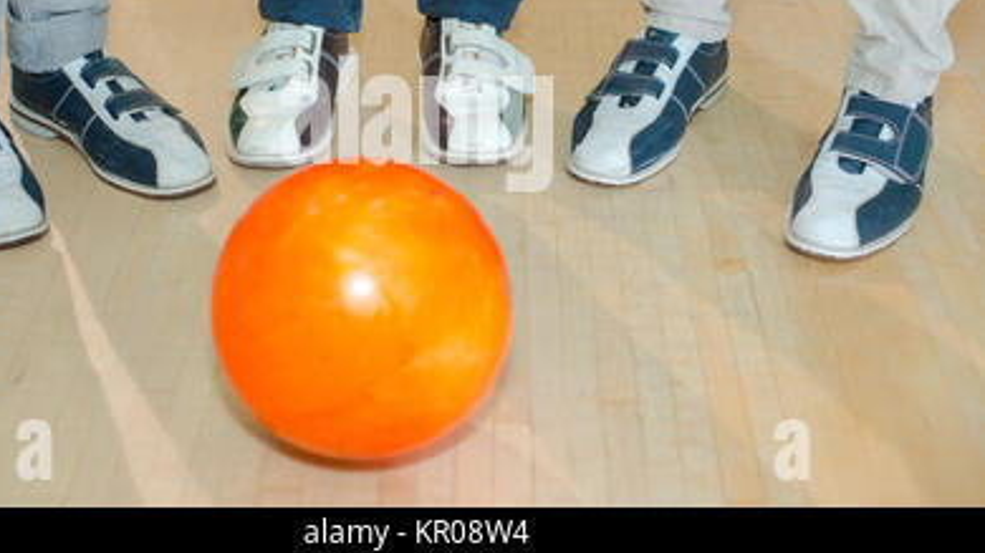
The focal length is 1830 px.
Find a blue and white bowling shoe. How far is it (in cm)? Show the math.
Location: (114, 124)
Endpoints: (13, 69), (213, 180)
Size in pixels = √((213 - 13)² + (180 - 69)²) = 229 px
Physical size ≈ 20.8 cm
Distance = focal length · physical size / size in pixels = 1830 · 20.8 / 229 = 166.2 cm
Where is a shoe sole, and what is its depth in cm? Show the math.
Location: (104, 175)
Endpoints: (11, 114), (190, 195)
Size in pixels = √((190 - 11)² + (195 - 114)²) = 196 px
Physical size ≈ 18.6 cm
Distance = focal length · physical size / size in pixels = 1830 · 18.6 / 196 = 173.7 cm
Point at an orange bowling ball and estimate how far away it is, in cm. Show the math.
Location: (362, 309)
Endpoints: (327, 165), (397, 455)
Size in pixels = √((397 - 327)² + (455 - 165)²) = 298 px
Physical size ≈ 21.0 cm
Distance = focal length · physical size / size in pixels = 1830 · 21.0 / 298 = 129.0 cm
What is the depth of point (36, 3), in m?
1.64
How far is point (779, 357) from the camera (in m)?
1.46
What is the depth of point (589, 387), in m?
1.43
